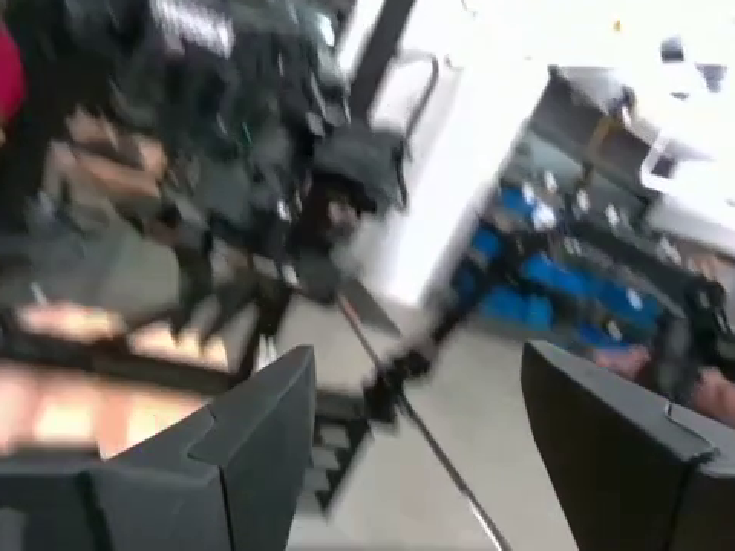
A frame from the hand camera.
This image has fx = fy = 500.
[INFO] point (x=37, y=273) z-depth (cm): 59.8
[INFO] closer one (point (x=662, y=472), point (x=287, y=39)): point (x=662, y=472)
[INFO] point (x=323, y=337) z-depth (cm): 358.3
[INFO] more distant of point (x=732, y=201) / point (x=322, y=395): point (x=732, y=201)
